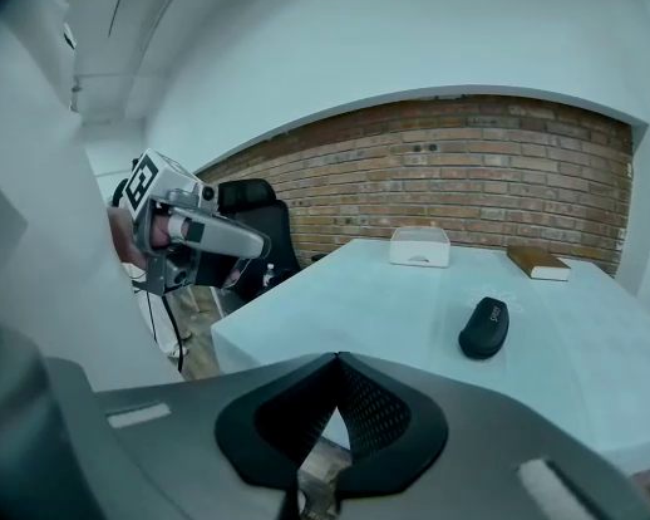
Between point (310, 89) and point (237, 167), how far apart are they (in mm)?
962

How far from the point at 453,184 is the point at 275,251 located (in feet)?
3.38

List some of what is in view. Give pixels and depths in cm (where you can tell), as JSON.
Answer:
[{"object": "glasses case", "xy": [486, 325]}, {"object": "counter", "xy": [353, 313], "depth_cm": 41.3}, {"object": "white tray", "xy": [422, 246], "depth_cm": 57.4}, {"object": "book", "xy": [538, 261]}]

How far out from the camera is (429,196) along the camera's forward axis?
0.79 m

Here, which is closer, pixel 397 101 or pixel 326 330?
pixel 326 330

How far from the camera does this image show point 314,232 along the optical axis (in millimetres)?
1238

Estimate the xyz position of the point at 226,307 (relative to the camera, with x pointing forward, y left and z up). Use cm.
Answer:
(72.9, 40.7, -19.1)

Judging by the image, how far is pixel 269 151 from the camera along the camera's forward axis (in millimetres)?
1233

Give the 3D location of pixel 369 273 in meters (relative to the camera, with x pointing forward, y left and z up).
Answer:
(0.597, -0.143, -0.042)

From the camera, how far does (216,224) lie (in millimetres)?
165

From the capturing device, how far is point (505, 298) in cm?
35.3

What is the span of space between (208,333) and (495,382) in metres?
1.90

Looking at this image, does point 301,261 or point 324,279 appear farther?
point 301,261

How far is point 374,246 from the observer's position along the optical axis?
84.6cm

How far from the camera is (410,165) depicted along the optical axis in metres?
0.79

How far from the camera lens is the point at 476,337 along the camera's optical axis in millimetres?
230

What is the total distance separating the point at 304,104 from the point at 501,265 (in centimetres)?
116.1

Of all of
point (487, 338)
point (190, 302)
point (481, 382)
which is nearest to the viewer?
point (481, 382)
